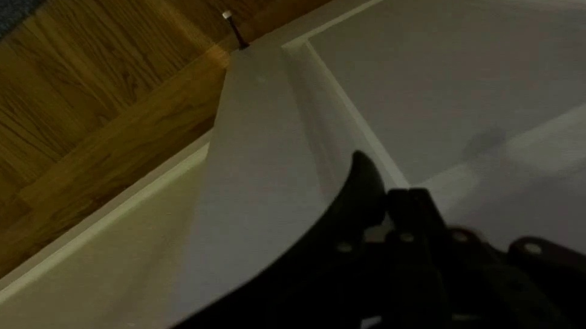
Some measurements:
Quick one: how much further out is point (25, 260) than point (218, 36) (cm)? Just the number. 17.9
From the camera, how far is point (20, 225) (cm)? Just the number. 111.2
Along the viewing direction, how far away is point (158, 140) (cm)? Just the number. 105.6
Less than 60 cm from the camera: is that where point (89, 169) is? No.
